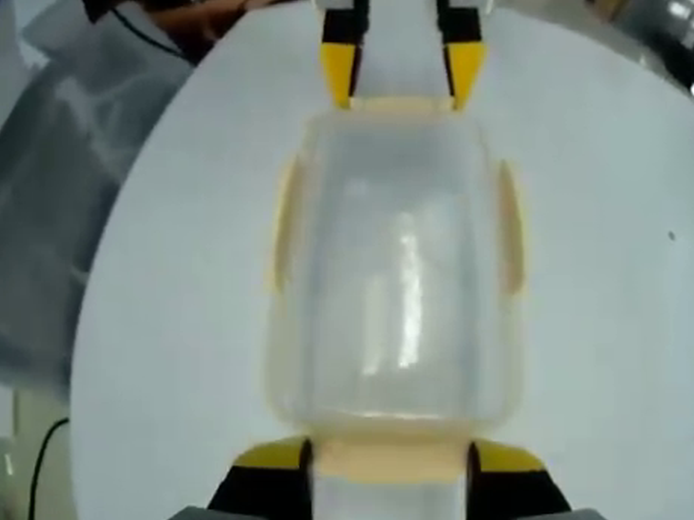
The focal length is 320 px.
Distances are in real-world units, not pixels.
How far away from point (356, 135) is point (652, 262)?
29.4 cm

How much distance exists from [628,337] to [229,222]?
326 mm

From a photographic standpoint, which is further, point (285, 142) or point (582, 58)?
point (582, 58)

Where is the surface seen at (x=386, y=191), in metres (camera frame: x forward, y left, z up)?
(0.227, -0.027, 0.050)

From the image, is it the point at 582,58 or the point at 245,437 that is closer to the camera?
the point at 245,437

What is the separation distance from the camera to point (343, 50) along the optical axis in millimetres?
159

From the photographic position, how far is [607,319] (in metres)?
0.18

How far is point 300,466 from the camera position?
3.30 inches

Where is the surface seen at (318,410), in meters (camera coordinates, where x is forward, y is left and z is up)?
(0.169, 0.018, -0.085)

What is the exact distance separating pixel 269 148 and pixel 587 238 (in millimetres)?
279

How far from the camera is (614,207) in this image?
0.729 feet

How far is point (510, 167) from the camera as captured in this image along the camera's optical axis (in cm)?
24.1

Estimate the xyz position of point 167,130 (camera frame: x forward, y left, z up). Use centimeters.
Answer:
(29.8, 20.2, 14.9)

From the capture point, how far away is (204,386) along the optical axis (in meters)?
0.19

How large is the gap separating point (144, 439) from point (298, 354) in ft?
0.47

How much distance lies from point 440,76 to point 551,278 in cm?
23.9

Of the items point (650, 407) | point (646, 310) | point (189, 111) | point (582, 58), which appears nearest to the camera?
point (650, 407)

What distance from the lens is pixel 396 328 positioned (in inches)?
7.00

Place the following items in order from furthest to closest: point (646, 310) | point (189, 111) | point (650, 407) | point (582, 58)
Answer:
point (582, 58) → point (189, 111) → point (646, 310) → point (650, 407)

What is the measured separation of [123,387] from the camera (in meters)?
0.19

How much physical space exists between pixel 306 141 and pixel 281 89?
0.10m

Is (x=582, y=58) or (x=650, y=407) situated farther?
(x=582, y=58)

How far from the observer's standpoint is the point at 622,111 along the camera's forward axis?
0.948 feet
